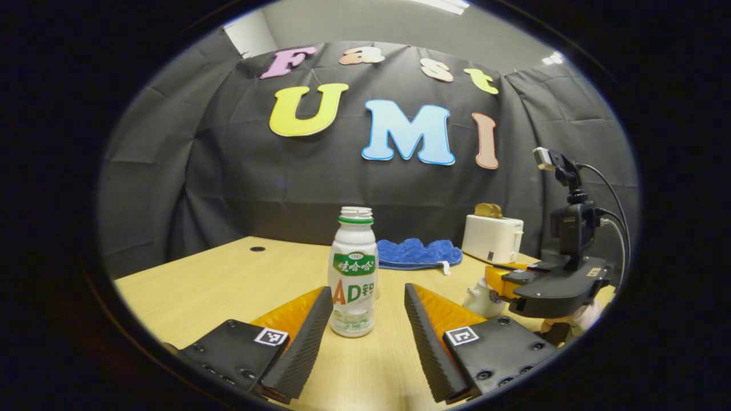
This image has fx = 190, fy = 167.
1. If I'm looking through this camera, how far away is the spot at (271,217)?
approx. 65.3cm
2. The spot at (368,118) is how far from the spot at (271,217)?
approx. 59.5cm
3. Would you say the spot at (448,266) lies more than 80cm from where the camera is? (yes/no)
no
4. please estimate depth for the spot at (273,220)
approx. 65.4cm
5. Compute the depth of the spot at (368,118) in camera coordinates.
approx. 66.1cm
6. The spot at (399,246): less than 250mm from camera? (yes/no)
no
